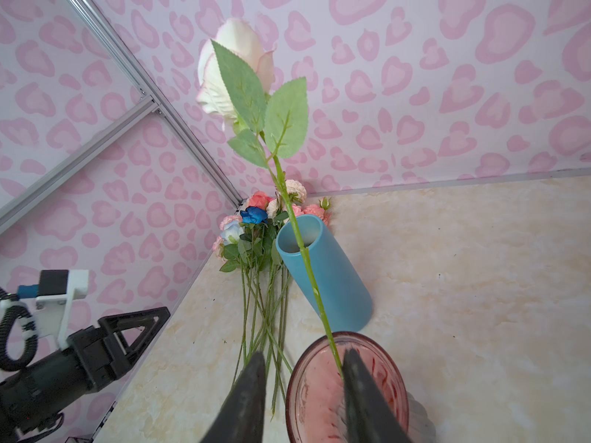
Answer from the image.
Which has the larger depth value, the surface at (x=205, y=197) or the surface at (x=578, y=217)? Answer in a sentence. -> Depth comparison of the surface at (x=205, y=197) and the surface at (x=578, y=217): the farther is the surface at (x=205, y=197).
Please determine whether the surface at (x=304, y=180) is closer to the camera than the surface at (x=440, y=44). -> No
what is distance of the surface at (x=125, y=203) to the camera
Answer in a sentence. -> From the viewpoint of this photo, the surface at (x=125, y=203) is 689 millimeters away.
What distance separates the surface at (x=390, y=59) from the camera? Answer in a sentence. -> In camera coordinates, the surface at (x=390, y=59) has a depth of 450 millimeters.
